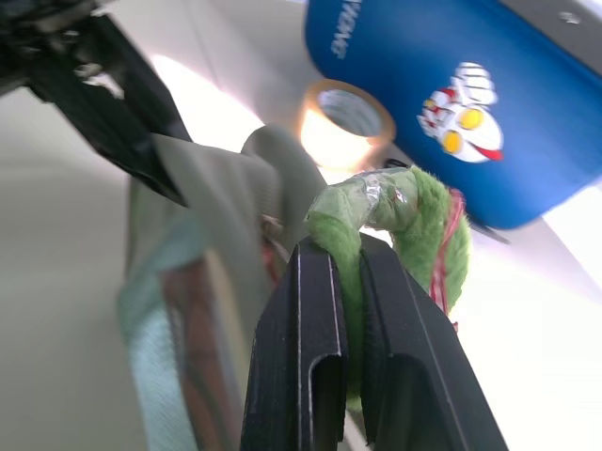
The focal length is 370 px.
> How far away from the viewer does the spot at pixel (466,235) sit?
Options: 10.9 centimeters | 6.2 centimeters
10.9 centimeters
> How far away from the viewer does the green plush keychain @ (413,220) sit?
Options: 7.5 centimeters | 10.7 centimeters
10.7 centimeters
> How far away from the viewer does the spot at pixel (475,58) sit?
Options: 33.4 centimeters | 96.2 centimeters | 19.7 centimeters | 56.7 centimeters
33.4 centimeters
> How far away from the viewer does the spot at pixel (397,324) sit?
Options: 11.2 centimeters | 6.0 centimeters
6.0 centimeters
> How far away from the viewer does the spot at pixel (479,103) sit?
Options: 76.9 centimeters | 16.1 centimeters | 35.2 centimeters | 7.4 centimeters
35.2 centimeters
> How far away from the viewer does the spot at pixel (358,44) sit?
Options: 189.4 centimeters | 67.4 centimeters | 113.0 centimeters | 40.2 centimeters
40.2 centimeters
